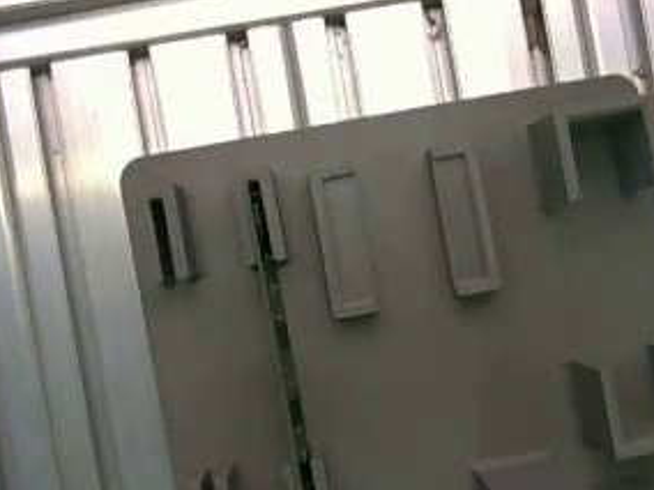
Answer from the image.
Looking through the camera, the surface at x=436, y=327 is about 13.8 inches away.
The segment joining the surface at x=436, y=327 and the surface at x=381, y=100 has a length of 3.6 inches.
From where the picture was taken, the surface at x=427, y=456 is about 13.8 inches away.
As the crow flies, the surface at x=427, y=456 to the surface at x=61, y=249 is 6.5 inches.
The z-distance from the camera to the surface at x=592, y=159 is 13.9 inches.
